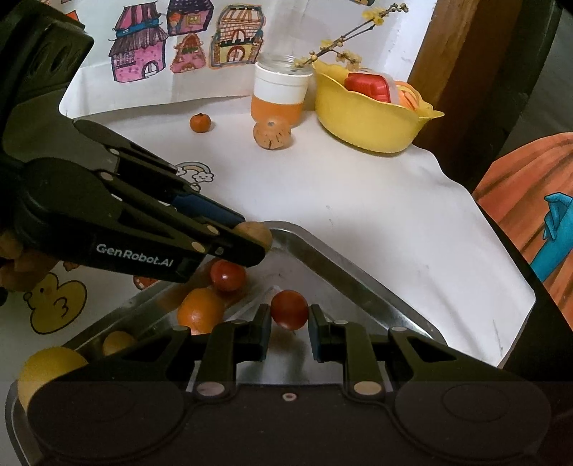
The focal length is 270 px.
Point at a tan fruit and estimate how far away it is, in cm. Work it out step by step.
Location: (255, 232)
Opposite edges: (241, 223), (271, 242)
Span in pixels = √((271 - 241)² + (242 - 223)²) = 36 px
True span ≈ 2.4 cm
Distance from the camera = focal length · true span / span in pixels = 270 · 2.4 / 36 = 18.0 cm
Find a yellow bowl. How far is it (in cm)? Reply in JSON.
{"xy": [372, 121], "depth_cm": 31.5}
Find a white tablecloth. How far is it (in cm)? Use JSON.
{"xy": [340, 200], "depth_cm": 29.2}
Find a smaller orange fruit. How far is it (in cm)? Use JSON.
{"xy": [119, 342], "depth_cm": 13.1}
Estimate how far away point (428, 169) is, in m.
0.397
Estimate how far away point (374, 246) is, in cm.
25.8
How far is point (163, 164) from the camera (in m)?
0.164
